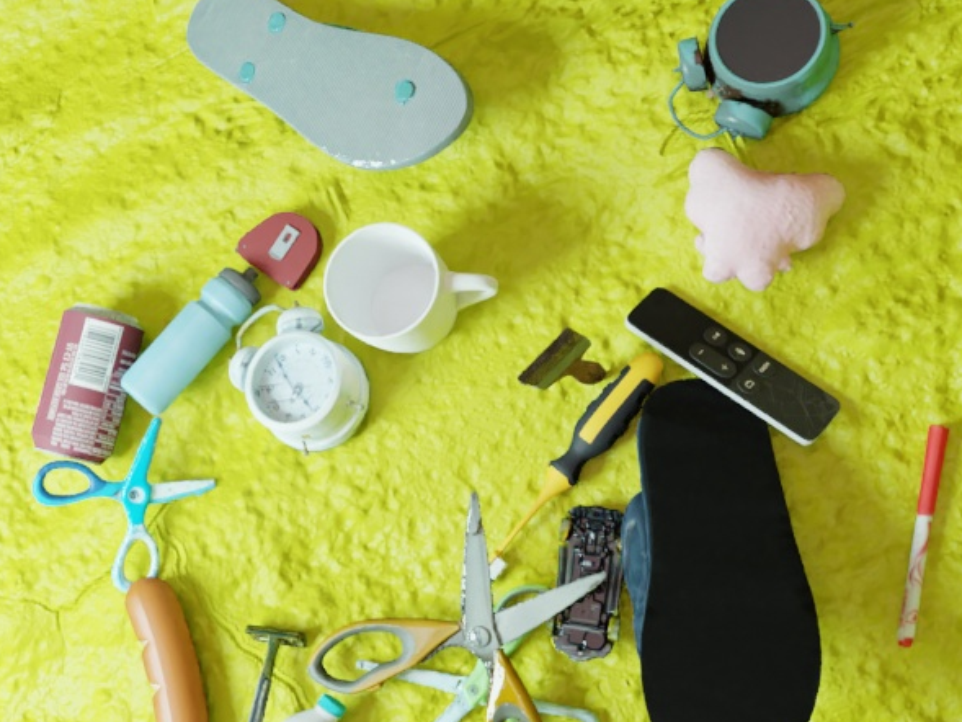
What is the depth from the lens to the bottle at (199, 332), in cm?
110.9
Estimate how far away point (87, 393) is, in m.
1.096
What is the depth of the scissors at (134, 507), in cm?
110.2
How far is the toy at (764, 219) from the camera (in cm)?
99.4
